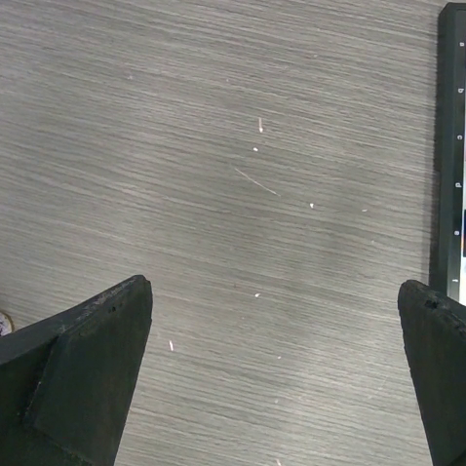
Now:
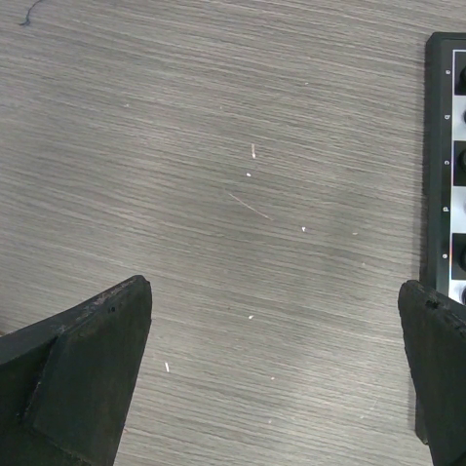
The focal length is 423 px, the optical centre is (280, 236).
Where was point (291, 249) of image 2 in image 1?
[298, 225]
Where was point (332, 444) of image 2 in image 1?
[340, 424]
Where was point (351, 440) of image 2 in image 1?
[359, 420]
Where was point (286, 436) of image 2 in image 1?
[292, 416]
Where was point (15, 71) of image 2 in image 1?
[13, 41]
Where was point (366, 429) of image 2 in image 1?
[374, 409]
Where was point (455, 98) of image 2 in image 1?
out of view
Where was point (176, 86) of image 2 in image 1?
[181, 57]
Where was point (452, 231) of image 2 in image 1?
[465, 208]
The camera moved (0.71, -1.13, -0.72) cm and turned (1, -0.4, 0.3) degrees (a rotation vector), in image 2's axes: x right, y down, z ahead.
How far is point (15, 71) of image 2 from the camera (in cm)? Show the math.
Match in image 1: (13, 41)
Lens distortion: small
Without the rotation = (13, 41) rotated by (-1, 0.4, -0.3) degrees = (18, 52)
Disparity in y = 52 - 71 = -19 px
Pixels from centre = 52 - 236 = -184 px
Depth = (focal length * move down - pixels from centre * move ahead) / disparity = (423 * (-1.13) - (-184) * (-0.72)) / (-19) = (-477.99 - 132.48) / (-19) = -610.47 / (-19) = 32.1 cm
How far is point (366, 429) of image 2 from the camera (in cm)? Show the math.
Match in image 1: (374, 409)
Lens distortion: small
Without the rotation = (374, 409) rotated by (-1, 0.4, -0.3) degrees = (379, 417)
Disparity in x = 379 - 366 = 13 px
Pixels from centre = 379 - 280 = 99 px
Depth = (focal length * move right - pixels from centre * move ahead) / disparity = (423 * 0.71 - 99 * (-0.72)) / 13 = (300.33 - (-71.28)) / 13 = 371.61 / 13 = 28.6 cm
